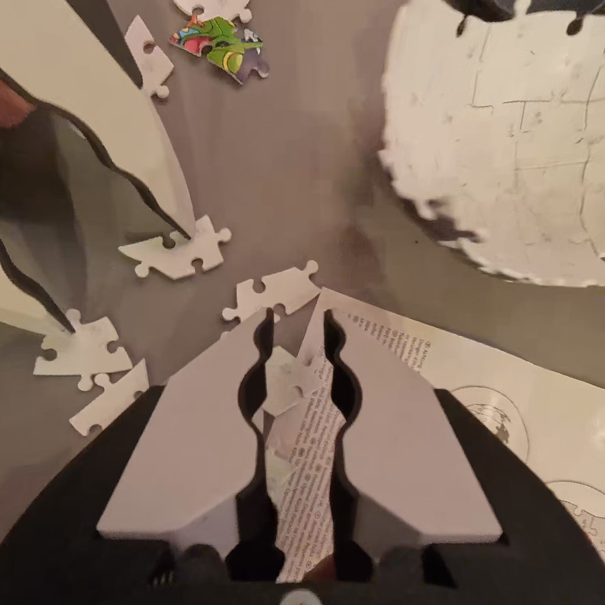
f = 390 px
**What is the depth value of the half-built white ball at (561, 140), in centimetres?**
16.9 cm

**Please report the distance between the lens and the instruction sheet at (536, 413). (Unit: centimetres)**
17.0 cm

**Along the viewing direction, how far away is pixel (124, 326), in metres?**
0.170 m

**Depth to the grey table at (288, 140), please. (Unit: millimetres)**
191 mm

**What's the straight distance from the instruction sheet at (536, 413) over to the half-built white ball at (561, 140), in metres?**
0.116 m

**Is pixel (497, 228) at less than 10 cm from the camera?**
no

